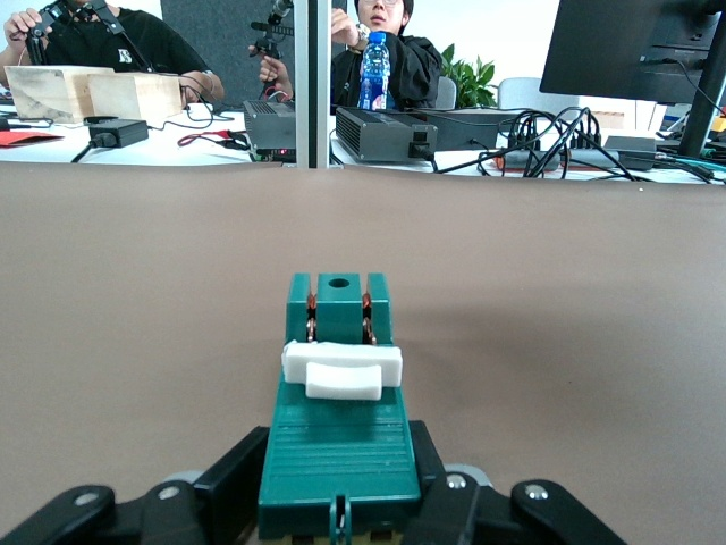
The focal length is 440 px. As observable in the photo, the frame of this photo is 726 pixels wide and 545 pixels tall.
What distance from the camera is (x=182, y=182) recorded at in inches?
19.29

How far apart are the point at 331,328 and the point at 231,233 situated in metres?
0.220

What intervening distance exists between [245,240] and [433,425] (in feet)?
0.742

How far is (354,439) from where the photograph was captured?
0.128 metres

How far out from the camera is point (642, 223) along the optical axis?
438mm

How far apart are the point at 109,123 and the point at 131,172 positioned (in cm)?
25.3

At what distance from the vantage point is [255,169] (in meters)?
0.554

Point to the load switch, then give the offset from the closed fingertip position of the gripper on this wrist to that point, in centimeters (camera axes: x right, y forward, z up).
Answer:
(336, 437), offset (0.1, -3.6, 1.5)

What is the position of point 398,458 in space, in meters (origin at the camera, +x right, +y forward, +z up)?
(0.009, 0.123, -0.051)

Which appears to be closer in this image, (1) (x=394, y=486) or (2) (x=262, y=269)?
(1) (x=394, y=486)

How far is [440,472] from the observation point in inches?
4.76

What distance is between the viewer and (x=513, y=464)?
16.2 centimetres

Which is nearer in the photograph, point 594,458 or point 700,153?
point 594,458

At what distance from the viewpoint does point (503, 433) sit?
0.176m

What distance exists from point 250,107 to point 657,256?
62.3 cm

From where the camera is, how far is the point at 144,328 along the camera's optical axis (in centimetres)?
22.8

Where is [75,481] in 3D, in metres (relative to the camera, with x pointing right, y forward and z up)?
(-0.098, 0.146, -0.068)

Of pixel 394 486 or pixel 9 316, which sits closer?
pixel 394 486
